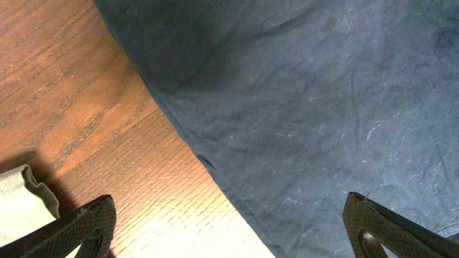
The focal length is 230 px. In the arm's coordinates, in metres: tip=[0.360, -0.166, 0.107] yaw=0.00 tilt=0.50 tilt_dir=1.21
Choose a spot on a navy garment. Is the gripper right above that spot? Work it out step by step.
Navy garment: pixel (303, 87)
Going straight down, the gripper lands at: (203, 172)
Error right in the picture: about 0.088 m
Error up in the picture: about 0.076 m
Picture right, in the arm's axes = (cos(yaw), sin(yaw)) = (cos(0.00), sin(0.00)) = (1.000, 0.000)
Picture up, in the arm's axes = (-sin(yaw), cos(yaw)) = (0.000, 1.000)
Move = error right * picture right + error up * picture up = 0.088 * (1.000, 0.000) + 0.076 * (0.000, 1.000) = (0.088, 0.076) m
New position = tip + move = (0.360, -0.166) + (0.088, 0.076) = (0.448, -0.090) m
Length of the move = sqrt(0.088^2 + 0.076^2) = 0.116 m
Lined up (within 0.02 m)? 0.116 >= 0.02, so no
